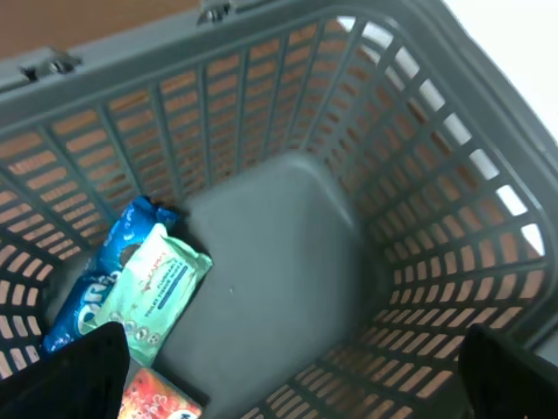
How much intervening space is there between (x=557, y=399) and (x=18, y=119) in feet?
0.93

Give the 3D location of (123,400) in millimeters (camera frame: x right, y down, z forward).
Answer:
(-151, 187, 371)

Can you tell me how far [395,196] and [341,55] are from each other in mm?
163

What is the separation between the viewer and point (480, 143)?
296 millimetres

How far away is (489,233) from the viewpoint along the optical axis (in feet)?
1.08

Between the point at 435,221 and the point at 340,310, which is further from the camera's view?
the point at 340,310

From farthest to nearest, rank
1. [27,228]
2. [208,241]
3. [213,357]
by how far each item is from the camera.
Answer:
[208,241] > [213,357] > [27,228]

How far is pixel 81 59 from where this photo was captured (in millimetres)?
232

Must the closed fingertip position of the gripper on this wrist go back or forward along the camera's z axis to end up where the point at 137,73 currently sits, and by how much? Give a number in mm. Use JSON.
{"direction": "forward", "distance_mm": 160}

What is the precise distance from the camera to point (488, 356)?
8.1 cm

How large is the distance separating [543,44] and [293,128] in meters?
0.30

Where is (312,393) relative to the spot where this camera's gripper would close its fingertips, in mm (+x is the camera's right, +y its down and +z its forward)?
(29, 141, 261)

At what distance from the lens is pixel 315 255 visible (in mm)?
469

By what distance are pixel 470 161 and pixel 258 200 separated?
0.25 meters

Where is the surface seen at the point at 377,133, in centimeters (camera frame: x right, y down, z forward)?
(10.1, -7.8, 38.5)

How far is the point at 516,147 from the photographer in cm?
27.5

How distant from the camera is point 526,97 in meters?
0.46

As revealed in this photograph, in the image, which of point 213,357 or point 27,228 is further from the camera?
point 213,357

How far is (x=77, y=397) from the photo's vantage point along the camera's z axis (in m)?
0.08

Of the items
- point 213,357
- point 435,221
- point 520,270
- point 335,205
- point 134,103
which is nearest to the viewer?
point 134,103

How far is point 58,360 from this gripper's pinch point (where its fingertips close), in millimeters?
50

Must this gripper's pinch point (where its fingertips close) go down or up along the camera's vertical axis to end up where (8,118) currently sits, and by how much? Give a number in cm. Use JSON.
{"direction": "up", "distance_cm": 8.9}

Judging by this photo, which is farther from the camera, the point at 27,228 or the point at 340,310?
the point at 340,310

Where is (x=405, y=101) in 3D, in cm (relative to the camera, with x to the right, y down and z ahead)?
(11.3, -9.7, 33.5)

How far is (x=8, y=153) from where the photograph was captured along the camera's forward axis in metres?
0.25

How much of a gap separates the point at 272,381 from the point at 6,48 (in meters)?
0.53

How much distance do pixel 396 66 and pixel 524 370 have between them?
301 mm
